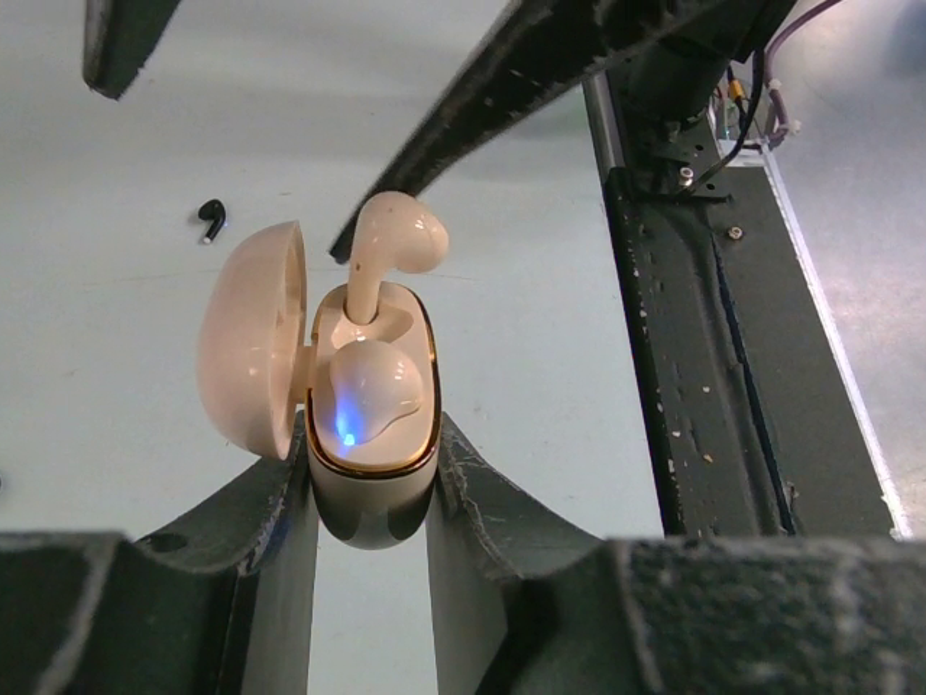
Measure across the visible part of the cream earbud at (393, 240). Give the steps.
Physical size ≈ 2.0 cm
Edge pixels: (348, 279), (429, 210)
Size in pixels = √((429 - 348)² + (279 - 210)²) = 106 px
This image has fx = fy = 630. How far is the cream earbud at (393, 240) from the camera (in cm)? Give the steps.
Depth = focal length · physical size / size in pixels = 630 · 2.0 / 106 = 11.9 cm
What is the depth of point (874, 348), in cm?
39.7
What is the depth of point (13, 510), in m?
0.33
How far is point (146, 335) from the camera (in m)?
0.38
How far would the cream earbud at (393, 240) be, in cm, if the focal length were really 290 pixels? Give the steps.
Depth = focal length · physical size / size in pixels = 290 · 2.0 / 106 = 5.5 cm
